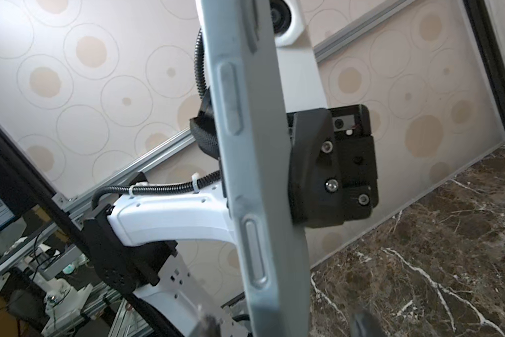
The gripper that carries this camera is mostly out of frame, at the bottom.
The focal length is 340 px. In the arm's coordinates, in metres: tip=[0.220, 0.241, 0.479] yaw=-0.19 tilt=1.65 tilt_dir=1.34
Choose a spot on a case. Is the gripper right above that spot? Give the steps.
Case: pixel (247, 152)
Spot straight below the gripper: (286, 331)
Gap right in the image ≈ 0.012 m, after correcting for the viewing angle (in raw pixels, the point is left of the landing spot)
Gap up in the image ≈ 0.013 m
Image right, in the arm's axes = (cos(yaw), sin(yaw)) = (cos(-0.19), sin(-0.19)) = (0.982, -0.189)
Image up, in the arm's axes = (-sin(yaw), cos(yaw)) = (0.189, 0.982)
Move = gap right * image right + gap up * image up = 0.012 * (0.982, -0.189) + 0.013 * (0.189, 0.982) = (0.014, 0.010) m
Goal = tip + move = (0.220, 0.241) + (0.014, 0.010) = (0.234, 0.251) m
Length of the move = sqrt(0.014^2 + 0.010^2) = 0.017 m
Lined up (within 0.02 m)? 0.017 < 0.02, so yes
